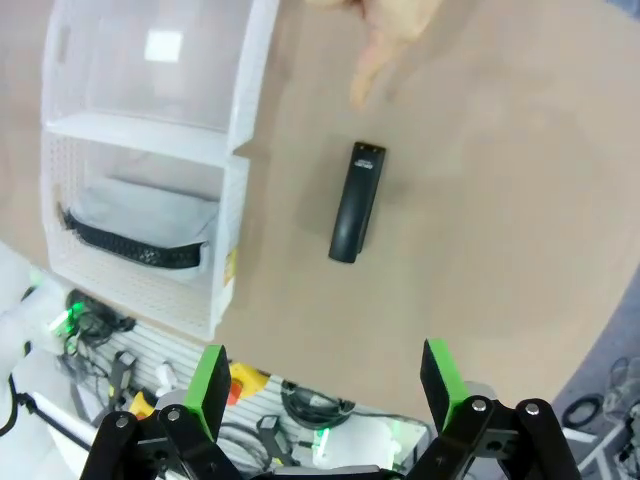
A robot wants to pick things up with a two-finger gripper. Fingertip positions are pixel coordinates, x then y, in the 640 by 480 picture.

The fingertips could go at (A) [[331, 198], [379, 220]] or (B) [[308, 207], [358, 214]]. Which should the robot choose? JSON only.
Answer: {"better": "A", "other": "finger_hits_object"}

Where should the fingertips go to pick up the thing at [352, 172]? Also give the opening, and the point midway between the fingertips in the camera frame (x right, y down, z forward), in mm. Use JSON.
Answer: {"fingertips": [[333, 194], [383, 206]], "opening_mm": 52, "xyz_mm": [37, -46, 358]}

